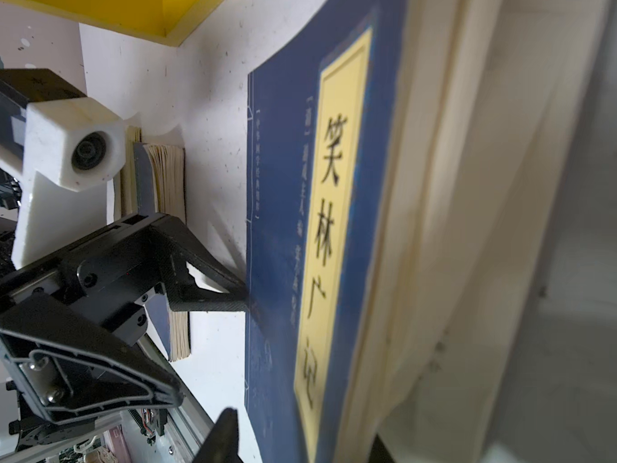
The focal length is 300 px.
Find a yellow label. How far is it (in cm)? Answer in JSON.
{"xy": [324, 267], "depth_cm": 8.1}
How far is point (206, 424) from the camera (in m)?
0.308
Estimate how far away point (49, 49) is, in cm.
58.2
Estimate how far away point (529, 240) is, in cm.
7.8
